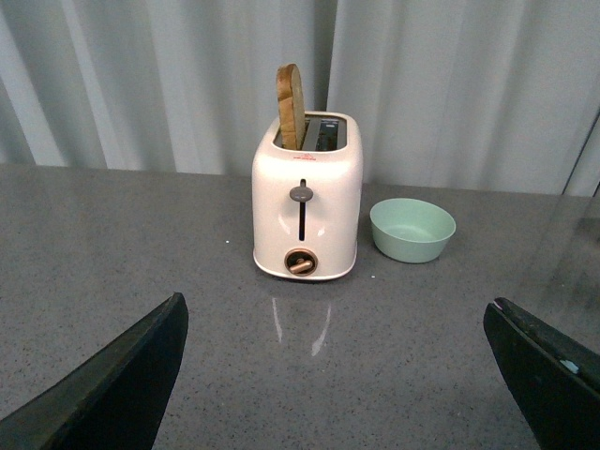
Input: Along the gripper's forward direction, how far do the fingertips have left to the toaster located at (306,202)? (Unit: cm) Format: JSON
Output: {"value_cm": 28.5}
